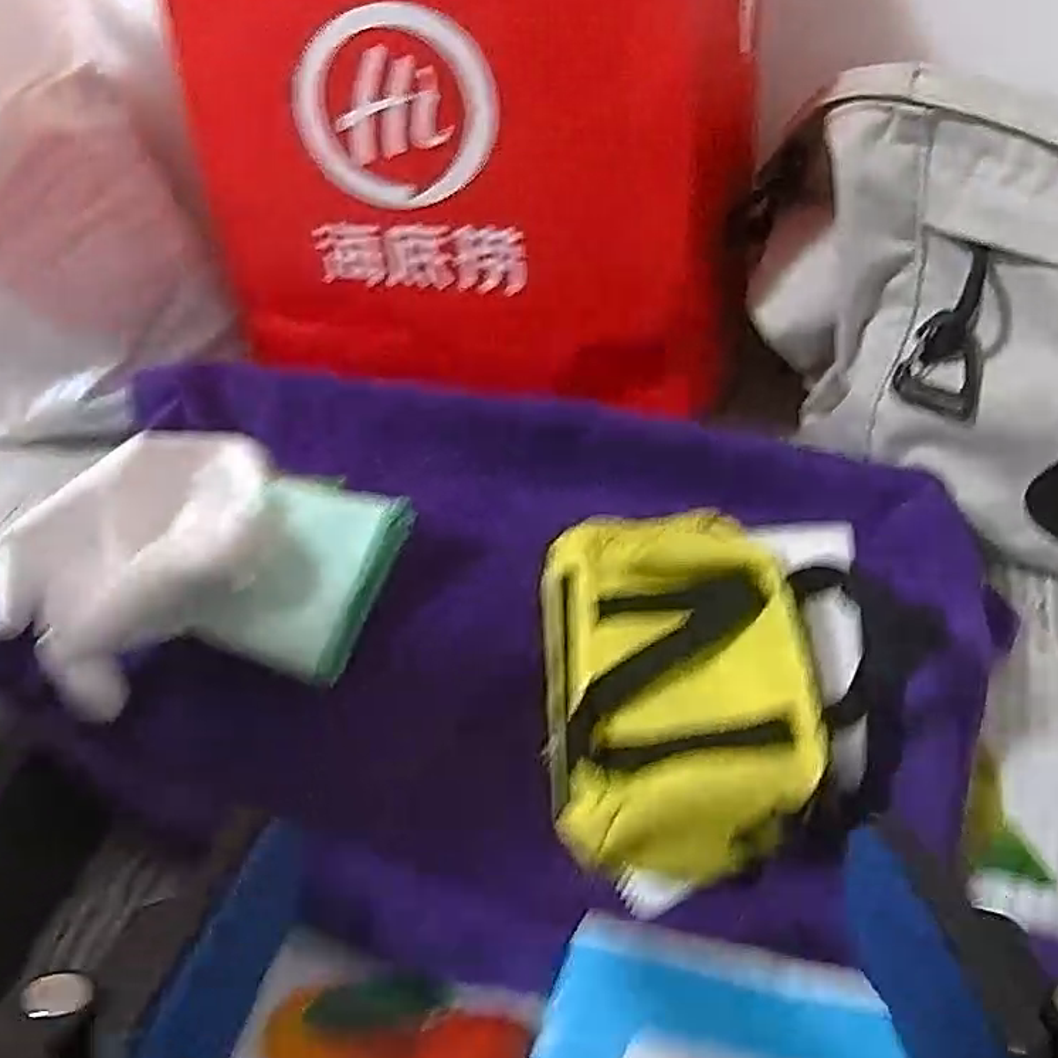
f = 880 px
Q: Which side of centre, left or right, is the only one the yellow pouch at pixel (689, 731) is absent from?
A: Left
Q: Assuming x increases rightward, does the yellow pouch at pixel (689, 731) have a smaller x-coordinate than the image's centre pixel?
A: No
